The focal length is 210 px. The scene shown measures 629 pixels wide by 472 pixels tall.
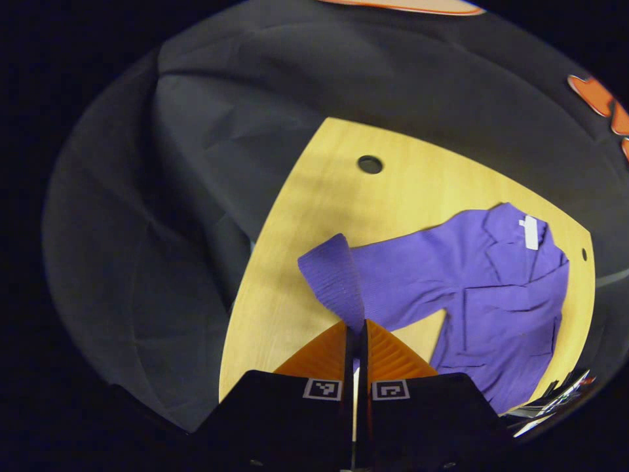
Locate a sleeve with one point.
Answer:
(335,278)

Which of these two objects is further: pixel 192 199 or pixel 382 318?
pixel 192 199

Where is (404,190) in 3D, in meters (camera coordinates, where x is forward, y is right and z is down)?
(0.391, 0.181, -0.108)

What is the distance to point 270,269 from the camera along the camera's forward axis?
0.333 m

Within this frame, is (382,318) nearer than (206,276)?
Yes

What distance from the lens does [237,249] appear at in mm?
914

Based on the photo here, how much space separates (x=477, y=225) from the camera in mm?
341

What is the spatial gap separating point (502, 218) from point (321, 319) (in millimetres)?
463

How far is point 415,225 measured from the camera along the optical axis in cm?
35.8

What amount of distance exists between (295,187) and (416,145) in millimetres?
330

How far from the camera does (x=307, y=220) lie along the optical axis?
1.203 ft

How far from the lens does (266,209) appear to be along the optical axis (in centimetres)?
77.6

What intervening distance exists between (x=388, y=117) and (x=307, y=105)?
0.635ft

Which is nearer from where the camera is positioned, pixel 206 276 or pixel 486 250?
pixel 486 250

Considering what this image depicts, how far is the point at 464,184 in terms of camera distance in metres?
0.389

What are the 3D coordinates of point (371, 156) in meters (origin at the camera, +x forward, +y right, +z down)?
(0.426, 0.121, -0.204)

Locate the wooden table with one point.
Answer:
(322, 197)

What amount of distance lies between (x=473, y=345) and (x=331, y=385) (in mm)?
376

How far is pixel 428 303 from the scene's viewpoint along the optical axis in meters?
0.291
